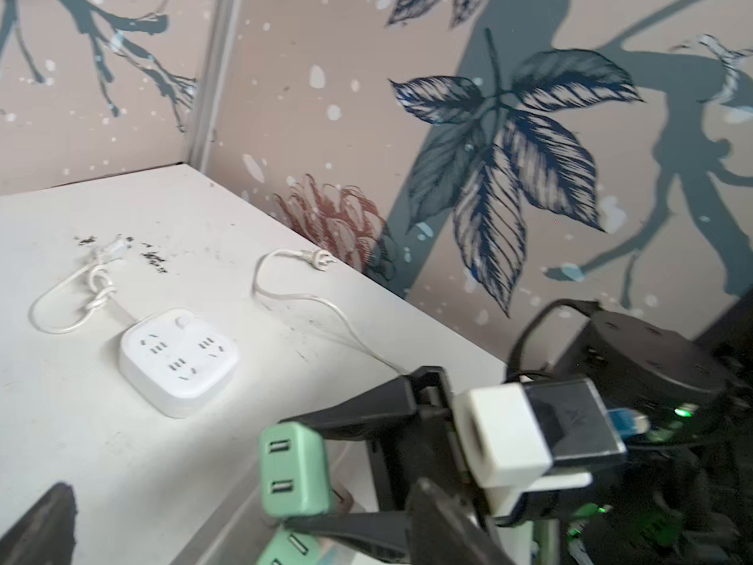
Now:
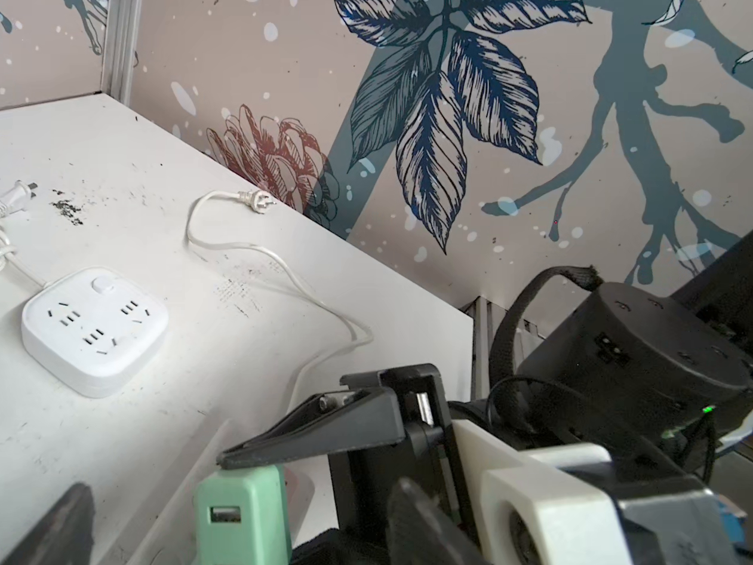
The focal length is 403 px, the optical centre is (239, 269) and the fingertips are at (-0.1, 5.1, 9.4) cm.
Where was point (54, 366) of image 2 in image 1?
[144, 387]
